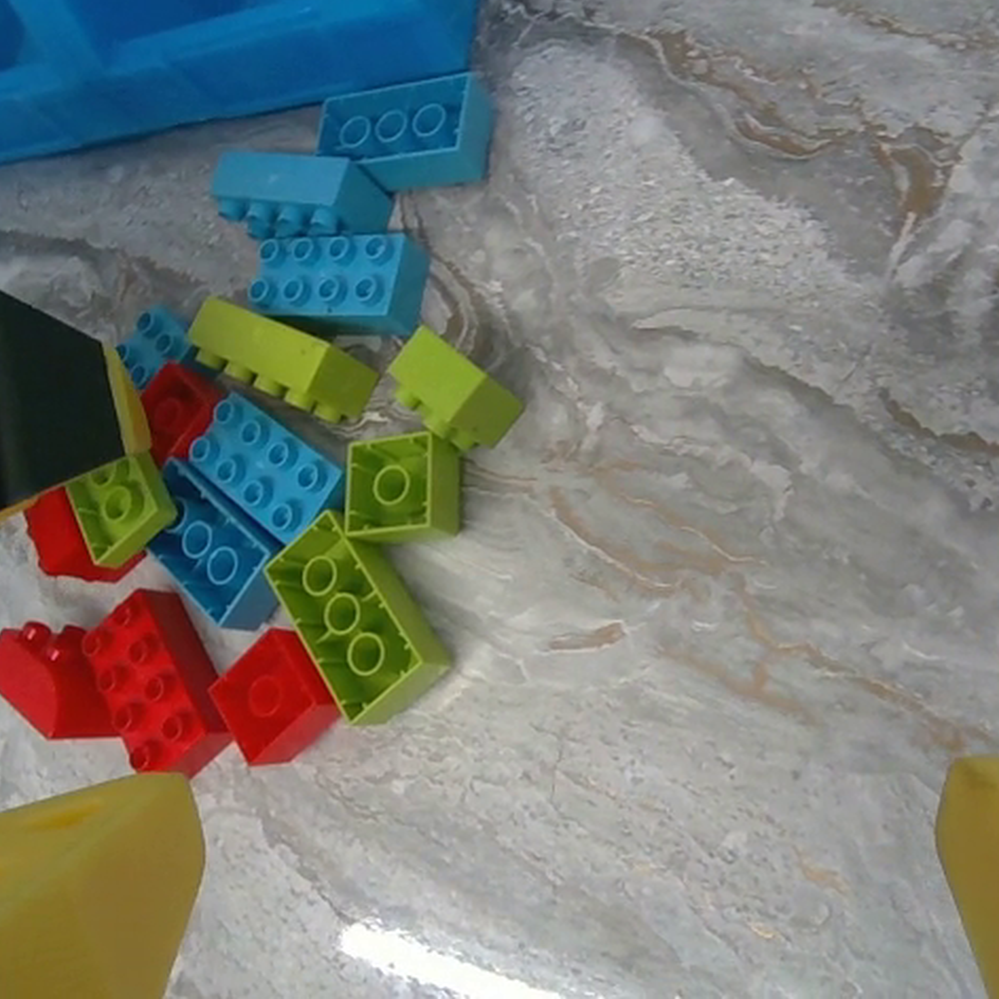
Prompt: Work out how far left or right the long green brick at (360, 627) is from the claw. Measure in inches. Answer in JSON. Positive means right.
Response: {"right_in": -2.5}

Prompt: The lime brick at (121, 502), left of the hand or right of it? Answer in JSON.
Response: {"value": "left"}

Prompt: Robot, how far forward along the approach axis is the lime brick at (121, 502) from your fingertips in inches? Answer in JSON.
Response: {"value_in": 7.7}

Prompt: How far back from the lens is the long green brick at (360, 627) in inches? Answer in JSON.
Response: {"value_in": 10.2}

